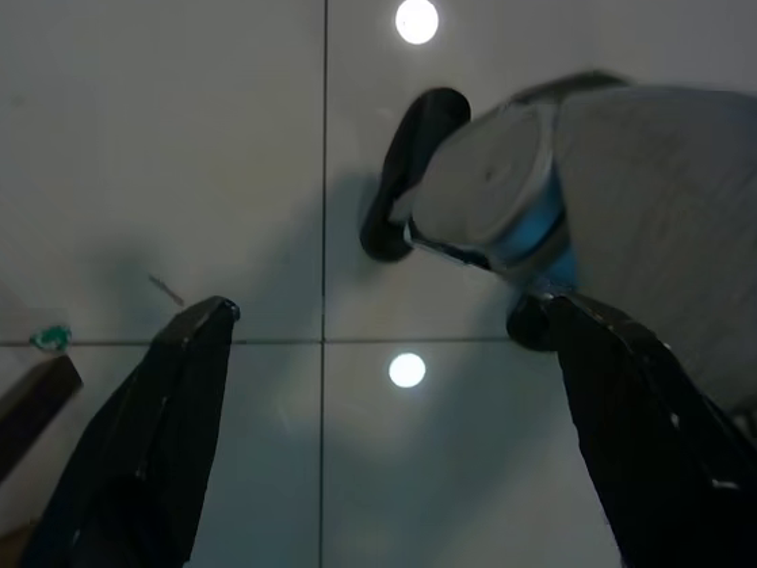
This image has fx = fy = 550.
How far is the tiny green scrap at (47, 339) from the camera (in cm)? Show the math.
Actual size ≈ 4.1 cm
Endpoints: (30, 339), (71, 339)
Apparent size = 71 − 30 = 41 px
Distance from the camera = focal length × actual size ÷ apparent size = 550 × 4.1 ÷ 41 = 55.0 cm
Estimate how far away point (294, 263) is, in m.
0.585
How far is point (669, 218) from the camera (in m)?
0.134
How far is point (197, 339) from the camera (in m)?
0.089
